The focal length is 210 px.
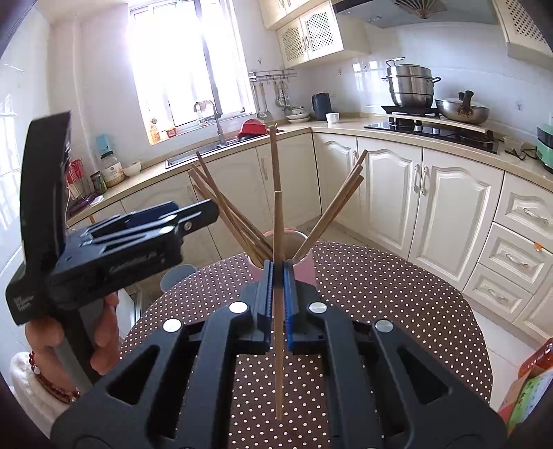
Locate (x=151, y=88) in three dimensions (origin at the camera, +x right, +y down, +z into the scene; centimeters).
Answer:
(-102.1, -100.5, 128.0)

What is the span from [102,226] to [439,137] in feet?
3.627

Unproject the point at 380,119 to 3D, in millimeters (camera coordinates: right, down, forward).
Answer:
(737, -679, 1313)

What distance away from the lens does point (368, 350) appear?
0.061 metres

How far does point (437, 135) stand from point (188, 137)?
5.435 feet

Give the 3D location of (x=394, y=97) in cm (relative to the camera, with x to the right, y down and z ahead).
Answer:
(65.4, -65.0, 94.2)

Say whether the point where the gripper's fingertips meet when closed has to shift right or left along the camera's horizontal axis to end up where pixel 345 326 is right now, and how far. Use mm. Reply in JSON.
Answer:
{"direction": "right", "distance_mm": 23}

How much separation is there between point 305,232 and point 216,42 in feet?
6.099

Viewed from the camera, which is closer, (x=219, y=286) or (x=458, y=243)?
(x=219, y=286)

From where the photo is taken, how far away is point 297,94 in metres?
1.822

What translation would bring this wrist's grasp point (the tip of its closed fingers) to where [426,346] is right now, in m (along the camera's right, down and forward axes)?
(0.189, 0.134, 0.053)

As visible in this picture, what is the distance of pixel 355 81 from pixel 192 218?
1878 mm

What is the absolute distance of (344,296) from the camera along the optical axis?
0.297 meters

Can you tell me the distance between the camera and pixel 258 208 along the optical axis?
1402 mm

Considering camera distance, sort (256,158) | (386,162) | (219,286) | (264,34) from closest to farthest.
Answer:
1. (219,286)
2. (386,162)
3. (256,158)
4. (264,34)

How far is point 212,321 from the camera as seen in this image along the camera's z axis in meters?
0.068

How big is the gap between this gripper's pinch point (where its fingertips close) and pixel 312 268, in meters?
0.138

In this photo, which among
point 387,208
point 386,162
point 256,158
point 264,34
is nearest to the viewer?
point 386,162

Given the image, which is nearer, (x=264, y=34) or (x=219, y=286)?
(x=219, y=286)

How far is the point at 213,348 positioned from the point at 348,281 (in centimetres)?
30.6

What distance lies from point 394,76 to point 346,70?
780 millimetres

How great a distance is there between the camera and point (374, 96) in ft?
4.569

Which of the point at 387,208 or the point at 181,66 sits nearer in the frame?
the point at 387,208

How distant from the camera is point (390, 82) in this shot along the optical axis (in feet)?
3.008

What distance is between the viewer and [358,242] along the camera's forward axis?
4.635ft

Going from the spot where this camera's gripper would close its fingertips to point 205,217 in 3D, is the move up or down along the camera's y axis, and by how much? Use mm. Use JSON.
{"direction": "up", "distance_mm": 33}

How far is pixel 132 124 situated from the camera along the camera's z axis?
122.9 centimetres
